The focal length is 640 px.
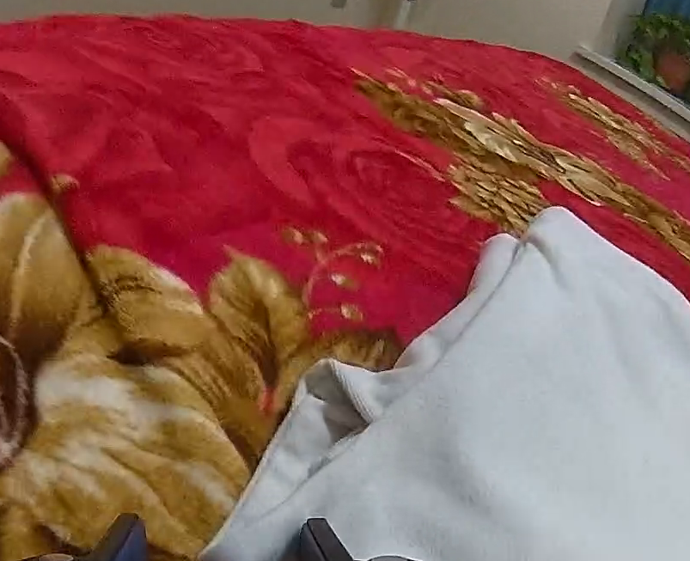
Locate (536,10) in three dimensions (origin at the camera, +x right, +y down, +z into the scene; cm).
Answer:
(67.6, -92.2, 199.6)

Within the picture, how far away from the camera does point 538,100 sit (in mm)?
919

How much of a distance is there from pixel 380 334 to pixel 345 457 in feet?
0.280

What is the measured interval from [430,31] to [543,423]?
2.190 metres

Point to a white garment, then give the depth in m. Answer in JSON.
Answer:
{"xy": [555, 406], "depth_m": 0.209}

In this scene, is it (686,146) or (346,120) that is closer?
(346,120)

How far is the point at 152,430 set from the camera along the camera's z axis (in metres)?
0.184

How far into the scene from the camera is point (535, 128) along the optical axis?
740 millimetres

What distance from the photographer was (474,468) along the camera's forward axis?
0.179m

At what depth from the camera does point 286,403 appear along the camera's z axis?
0.701 feet

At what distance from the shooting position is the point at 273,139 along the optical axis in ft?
1.260

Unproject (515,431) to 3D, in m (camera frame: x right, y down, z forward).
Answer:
(0.054, 0.045, 0.194)

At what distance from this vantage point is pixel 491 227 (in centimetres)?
39.8

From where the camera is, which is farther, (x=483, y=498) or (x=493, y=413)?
(x=493, y=413)

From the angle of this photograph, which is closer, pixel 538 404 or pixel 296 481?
pixel 296 481

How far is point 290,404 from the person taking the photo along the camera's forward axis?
214 millimetres

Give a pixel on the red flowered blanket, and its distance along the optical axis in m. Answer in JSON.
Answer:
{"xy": [195, 133], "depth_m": 0.352}

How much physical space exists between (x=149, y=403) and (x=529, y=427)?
0.122m

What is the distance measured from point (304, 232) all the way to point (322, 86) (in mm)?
264
